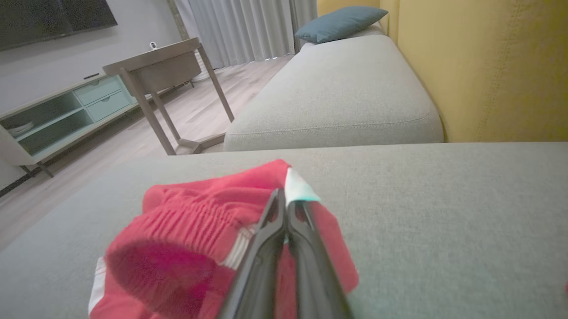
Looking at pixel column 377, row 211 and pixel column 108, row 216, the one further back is pixel column 108, row 216.
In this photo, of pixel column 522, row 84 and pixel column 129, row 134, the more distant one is pixel column 129, row 134.
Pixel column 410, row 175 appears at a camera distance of 26 centimetres.
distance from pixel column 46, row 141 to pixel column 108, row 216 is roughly 209 centimetres
